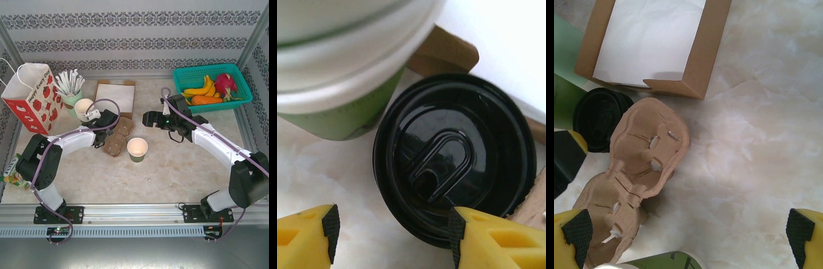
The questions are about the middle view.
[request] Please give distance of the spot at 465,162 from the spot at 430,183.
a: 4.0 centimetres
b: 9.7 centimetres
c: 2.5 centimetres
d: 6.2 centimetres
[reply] c
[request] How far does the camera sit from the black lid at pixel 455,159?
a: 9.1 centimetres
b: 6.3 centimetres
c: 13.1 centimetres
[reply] c
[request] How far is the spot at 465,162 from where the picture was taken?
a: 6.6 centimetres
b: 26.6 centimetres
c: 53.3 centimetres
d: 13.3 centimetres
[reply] d
